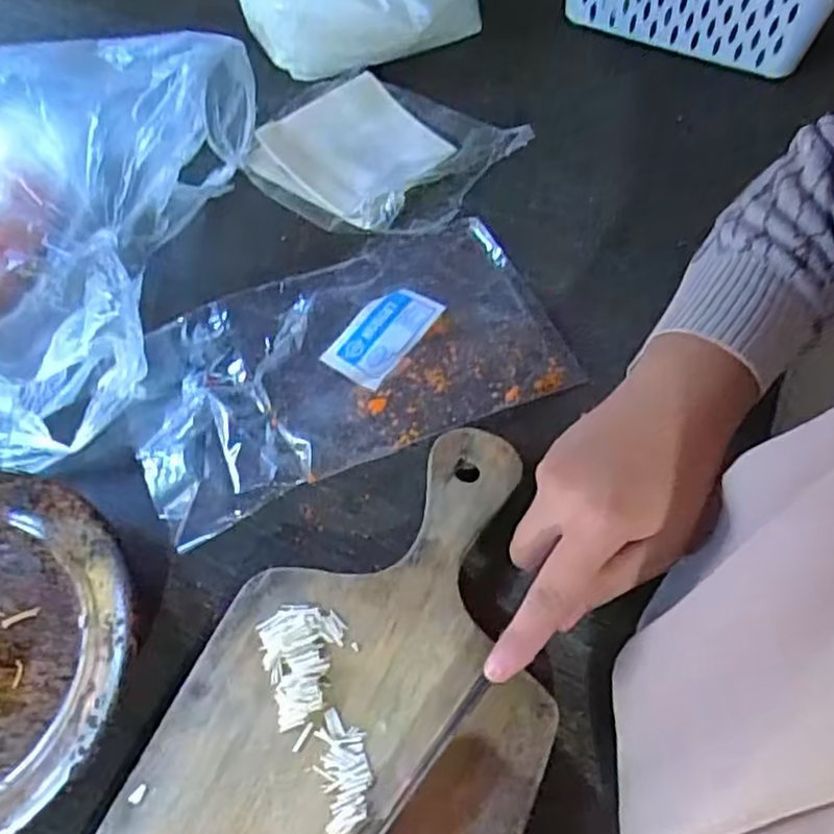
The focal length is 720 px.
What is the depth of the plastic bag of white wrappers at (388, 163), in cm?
50.3
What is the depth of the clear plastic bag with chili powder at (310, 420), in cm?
41.8
